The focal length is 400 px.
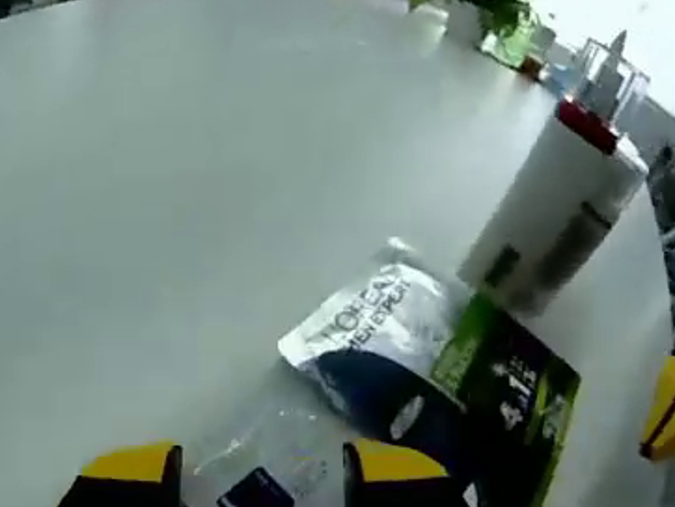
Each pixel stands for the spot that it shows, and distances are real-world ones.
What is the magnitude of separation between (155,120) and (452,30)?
105.4cm

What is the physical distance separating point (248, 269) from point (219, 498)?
116 mm

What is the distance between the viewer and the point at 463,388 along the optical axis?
0.592 ft

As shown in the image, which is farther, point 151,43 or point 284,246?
point 151,43

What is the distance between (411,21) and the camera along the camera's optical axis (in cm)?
104.3

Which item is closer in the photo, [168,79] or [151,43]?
[168,79]

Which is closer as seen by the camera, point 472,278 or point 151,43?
point 472,278

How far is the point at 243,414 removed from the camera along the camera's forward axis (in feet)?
0.482

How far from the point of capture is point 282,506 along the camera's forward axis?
0.125m

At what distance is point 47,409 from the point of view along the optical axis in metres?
0.118

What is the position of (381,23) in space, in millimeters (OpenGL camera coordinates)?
(130, 567, -861)

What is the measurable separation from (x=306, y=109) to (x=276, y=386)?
0.278 meters

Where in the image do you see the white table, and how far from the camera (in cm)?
(131, 192), 21.8 cm

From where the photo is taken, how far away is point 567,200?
18.3 centimetres

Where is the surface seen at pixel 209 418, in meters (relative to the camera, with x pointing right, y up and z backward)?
(-0.049, -0.066, -0.142)

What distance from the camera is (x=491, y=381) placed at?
18.8cm

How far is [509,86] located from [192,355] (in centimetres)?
83.5

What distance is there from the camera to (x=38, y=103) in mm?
269
